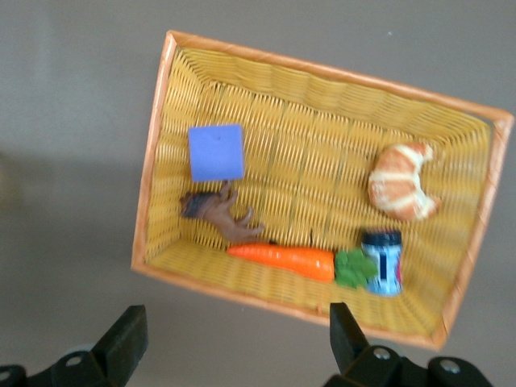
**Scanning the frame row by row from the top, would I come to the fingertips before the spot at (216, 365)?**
yes

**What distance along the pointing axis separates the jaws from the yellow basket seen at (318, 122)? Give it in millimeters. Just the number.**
255

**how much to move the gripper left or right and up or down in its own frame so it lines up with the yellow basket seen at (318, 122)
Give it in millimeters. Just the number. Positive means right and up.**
89, 124

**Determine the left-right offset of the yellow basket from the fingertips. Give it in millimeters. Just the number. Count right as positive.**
89

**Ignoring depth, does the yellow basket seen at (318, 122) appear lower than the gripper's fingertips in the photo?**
no

